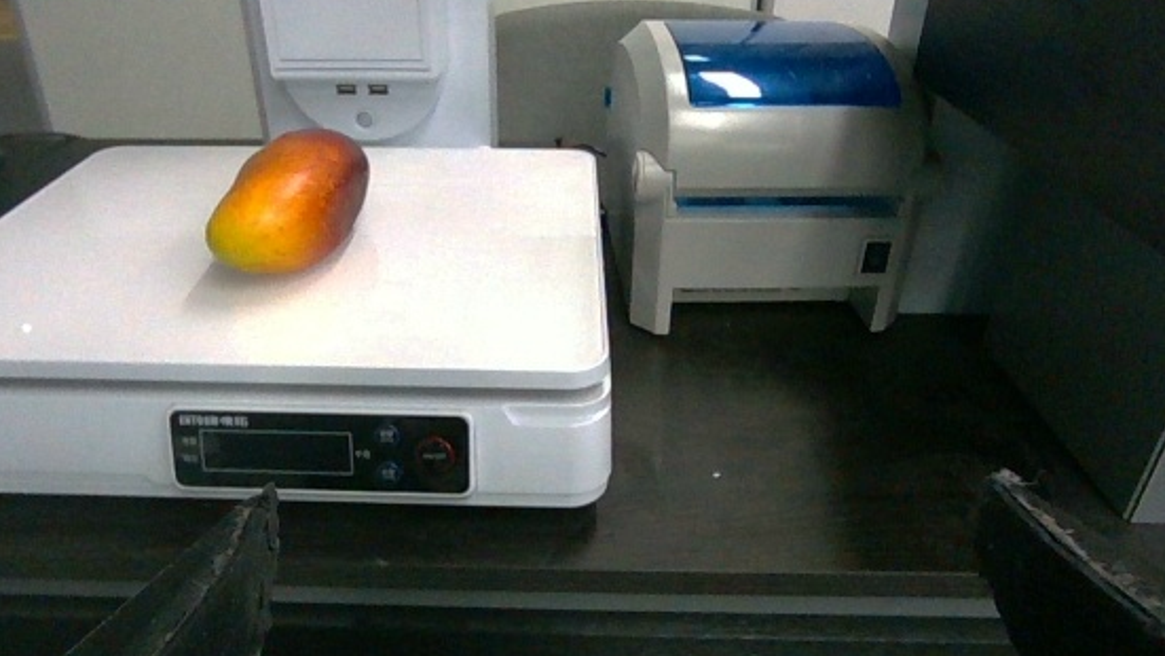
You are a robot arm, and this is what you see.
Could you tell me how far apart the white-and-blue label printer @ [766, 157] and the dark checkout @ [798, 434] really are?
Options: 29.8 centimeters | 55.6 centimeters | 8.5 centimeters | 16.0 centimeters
16.0 centimeters
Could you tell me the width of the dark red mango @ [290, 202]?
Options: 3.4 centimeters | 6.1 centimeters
6.1 centimeters
